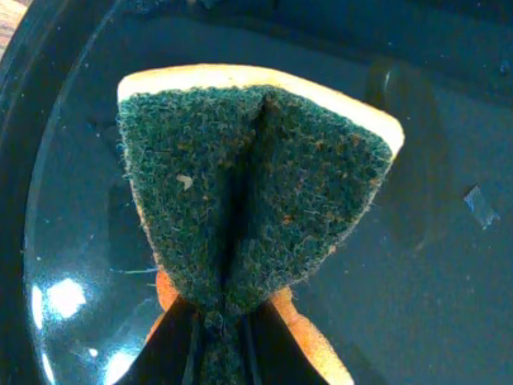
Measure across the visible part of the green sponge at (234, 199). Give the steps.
Actual size ≈ 4.6 cm
Endpoints: (119, 112), (319, 263)
Size in pixels = √((319 - 119)² + (263 - 112)²) = 251 px
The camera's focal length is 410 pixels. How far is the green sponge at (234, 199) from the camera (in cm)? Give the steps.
Depth = focal length × actual size / size in pixels = 410 × 4.6 / 251 = 7.5 cm
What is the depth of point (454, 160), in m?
0.178
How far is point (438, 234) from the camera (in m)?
0.179
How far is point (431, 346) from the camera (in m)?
0.182
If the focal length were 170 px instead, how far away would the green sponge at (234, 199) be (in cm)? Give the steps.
Depth = focal length × actual size / size in pixels = 170 × 4.6 / 251 = 3.1 cm
